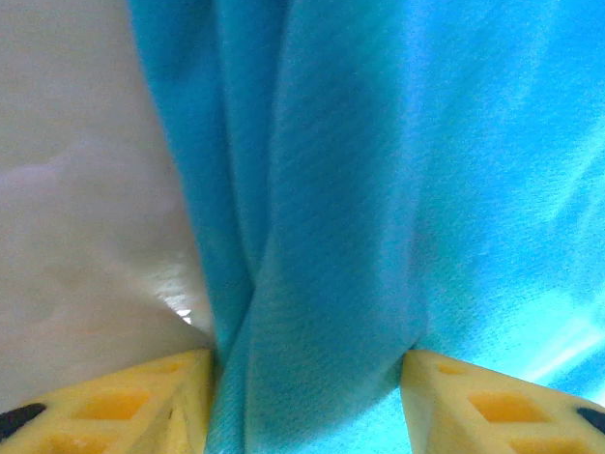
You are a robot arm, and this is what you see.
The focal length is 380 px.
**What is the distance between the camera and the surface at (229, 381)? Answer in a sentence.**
Seen from the camera, the surface at (229, 381) lies at a depth of 8.2 cm.

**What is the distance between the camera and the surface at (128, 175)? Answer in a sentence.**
Seen from the camera, the surface at (128, 175) lies at a depth of 6.9 cm.

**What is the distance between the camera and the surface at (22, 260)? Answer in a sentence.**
Seen from the camera, the surface at (22, 260) lies at a depth of 6.6 cm.

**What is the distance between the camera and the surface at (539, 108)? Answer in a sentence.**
Seen from the camera, the surface at (539, 108) lies at a depth of 9.0 cm.

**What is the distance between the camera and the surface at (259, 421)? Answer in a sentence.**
Seen from the camera, the surface at (259, 421) lies at a depth of 8.4 cm.

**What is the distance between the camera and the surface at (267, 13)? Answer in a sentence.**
Seen from the camera, the surface at (267, 13) lies at a depth of 6.5 cm.

